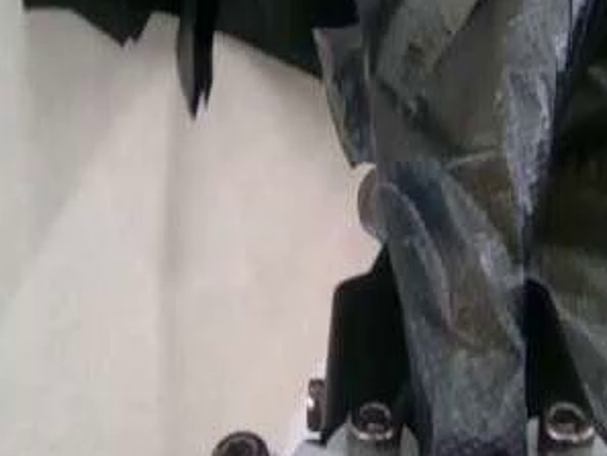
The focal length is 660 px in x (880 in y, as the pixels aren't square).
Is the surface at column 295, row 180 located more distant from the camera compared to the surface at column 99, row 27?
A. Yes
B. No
A
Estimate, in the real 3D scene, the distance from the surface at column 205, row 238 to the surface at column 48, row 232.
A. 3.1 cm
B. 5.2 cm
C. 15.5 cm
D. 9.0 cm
D
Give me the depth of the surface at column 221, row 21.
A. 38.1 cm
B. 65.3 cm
A
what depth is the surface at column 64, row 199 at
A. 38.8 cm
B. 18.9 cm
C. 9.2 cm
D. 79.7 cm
A
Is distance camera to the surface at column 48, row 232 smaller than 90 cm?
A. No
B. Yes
B
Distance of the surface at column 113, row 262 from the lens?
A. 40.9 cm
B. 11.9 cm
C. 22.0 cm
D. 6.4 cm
A
